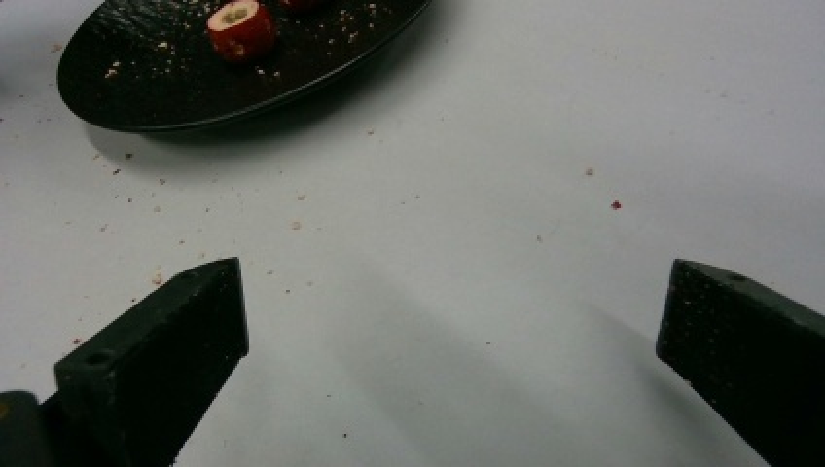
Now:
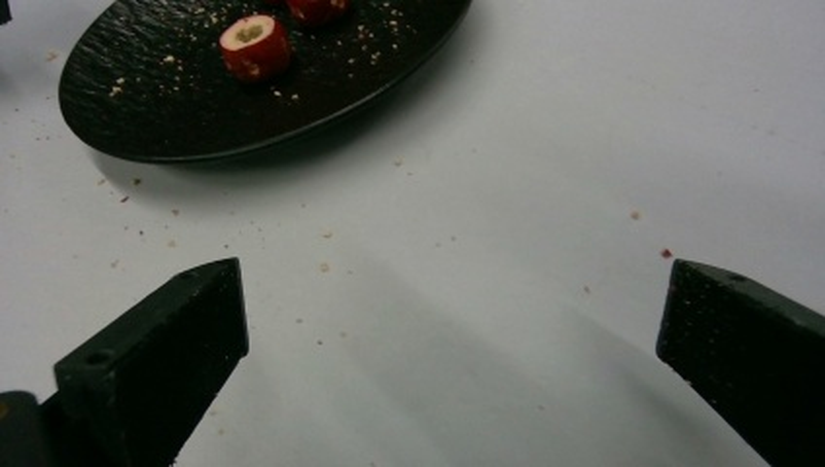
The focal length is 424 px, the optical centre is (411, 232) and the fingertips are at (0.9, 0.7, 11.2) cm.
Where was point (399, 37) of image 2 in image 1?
[376, 18]
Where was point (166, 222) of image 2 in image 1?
[153, 190]
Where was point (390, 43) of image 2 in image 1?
[367, 23]
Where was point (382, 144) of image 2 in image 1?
[357, 116]
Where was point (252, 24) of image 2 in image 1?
[238, 8]
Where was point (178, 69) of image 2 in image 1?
[170, 53]
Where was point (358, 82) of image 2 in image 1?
[335, 58]
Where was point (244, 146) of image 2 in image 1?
[226, 114]
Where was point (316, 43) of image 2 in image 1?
[300, 27]
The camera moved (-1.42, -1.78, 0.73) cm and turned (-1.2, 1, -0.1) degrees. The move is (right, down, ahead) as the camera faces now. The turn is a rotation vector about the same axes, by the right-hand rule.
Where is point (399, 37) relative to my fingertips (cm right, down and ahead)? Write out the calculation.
Match in image 1: (376, 18)
Lens distortion: small
Without the rotation = (376, 18) rotated by (1.2, -1, 0.1) degrees = (369, 6)
Parallax in y = 6 - 37 = -31 px
Pixels from centre = 6 - 232 = -226 px
Depth = (focal length * move down - pixels from centre * move ahead) / parallax = (424 * (-1.78) - (-226) * 0.73) / (-31) = (-754.72 - (-164.98)) / (-31) = -589.74 / (-31) = 19.0 cm
Right of the camera = (x - centre x) * depth / focal length = (399 - 411) * 19.0 / 424 = -0.5 cm
Down from the camera = (y - centre y) * depth / focal length = (37 - 232) * 19.0 / 424 = -8.7 cm
Offset = (right, down, depth) - fingertips = (-0.5, -8.7, 19.0) - (0.9, 0.7, 11.2) = (-1.4, -9.4, 7.8) cm
If I closed now, would that point be between the fingertips? no
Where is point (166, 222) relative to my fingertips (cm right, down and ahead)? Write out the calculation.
Match in image 1: (153, 190)
Lens distortion: small
Without the rotation = (153, 190) rotated by (1.2, -1, 0.1) degrees = (142, 180)
Parallax in y = 180 - 222 = -42 px
Pixels from centre = 180 - 232 = -52 px
Depth = (focal length * move down - pixels from centre * move ahead) / parallax = (424 * (-1.78) - (-52) * 0.73) / (-42) = (-754.72 - (-37.96)) / (-42) = -716.76 / (-42) = 17.1 cm
Right of the camera = (x - centre x) * depth / focal length = (166 - 411) * 17.1 / 424 = -9.9 cm
Down from the camera = (y - centre y) * depth / focal length = (222 - 232) * 17.1 / 424 = -0.4 cm
Offset = (right, down, depth) - fingertips = (-9.9, -0.4, 17.1) - (0.9, 0.7, 11.2) = (-10.8, -1.1, 5.9) cm
If I closed now, would that point be between the fingertips? no
